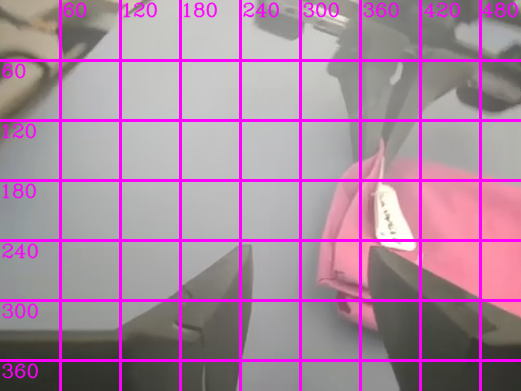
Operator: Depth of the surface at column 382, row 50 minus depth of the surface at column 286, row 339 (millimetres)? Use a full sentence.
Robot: The range offset of the surface at column 382, row 50 beyond the surface at column 286, row 339 is 53 millimetres.
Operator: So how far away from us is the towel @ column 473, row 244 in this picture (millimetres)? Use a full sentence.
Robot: Judging by eye, the towel @ column 473, row 244 is 181 millimetres from the camera.
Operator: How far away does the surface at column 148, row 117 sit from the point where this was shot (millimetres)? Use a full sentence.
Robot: The surface at column 148, row 117 appears at a camera distance of 204 millimetres.
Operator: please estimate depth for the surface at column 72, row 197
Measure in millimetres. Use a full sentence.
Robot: The z-distance from the camera to the surface at column 72, row 197 is 161 millimetres.
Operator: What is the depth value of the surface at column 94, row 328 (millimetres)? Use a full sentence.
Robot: The surface at column 94, row 328 is at a depth of 128 millimetres.
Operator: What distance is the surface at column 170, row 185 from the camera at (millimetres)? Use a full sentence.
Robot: The camera is separated from the surface at column 170, row 185 by 176 millimetres.
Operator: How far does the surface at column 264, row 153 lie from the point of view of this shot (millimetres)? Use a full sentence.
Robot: The z-distance from the camera to the surface at column 264, row 153 is 202 millimetres.
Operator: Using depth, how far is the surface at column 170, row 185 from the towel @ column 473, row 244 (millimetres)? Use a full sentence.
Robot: The direct distance between the surface at column 170, row 185 and the towel @ column 473, row 244 works out to 161 millimetres.
